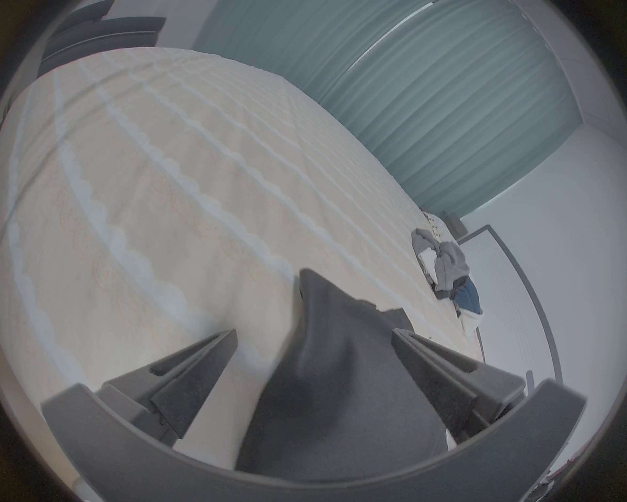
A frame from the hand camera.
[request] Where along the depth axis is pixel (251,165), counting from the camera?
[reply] around 185 millimetres
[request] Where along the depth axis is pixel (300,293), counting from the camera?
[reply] around 145 millimetres
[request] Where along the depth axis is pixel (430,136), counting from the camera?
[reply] around 1015 millimetres
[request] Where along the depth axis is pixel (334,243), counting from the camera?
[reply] around 212 millimetres
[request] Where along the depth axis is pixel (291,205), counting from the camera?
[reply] around 195 millimetres
